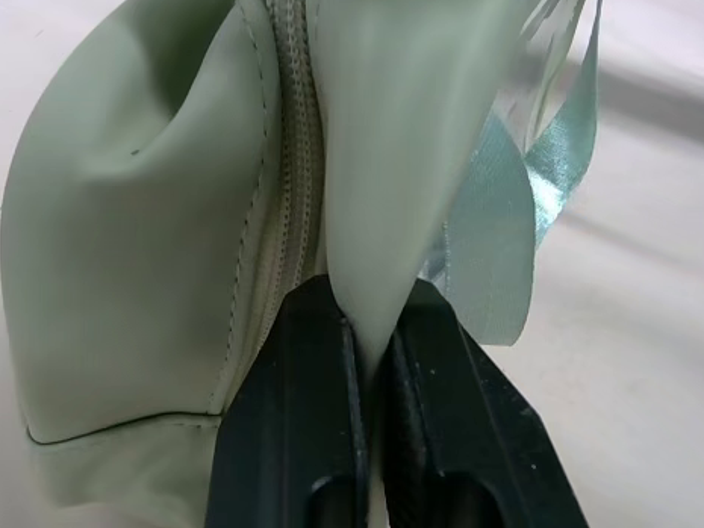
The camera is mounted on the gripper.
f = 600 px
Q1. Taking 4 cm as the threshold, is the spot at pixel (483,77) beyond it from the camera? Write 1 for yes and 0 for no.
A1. 1

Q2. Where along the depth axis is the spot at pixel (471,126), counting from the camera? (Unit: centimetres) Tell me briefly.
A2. It's 7.5 cm away.

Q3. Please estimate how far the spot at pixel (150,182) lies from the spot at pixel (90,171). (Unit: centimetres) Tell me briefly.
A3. That's roughly 1.0 cm.

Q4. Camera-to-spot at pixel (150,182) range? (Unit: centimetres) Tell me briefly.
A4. I'd estimate 8.9 cm.

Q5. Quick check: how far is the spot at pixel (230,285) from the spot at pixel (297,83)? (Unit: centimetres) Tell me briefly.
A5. I get 3.5 cm.

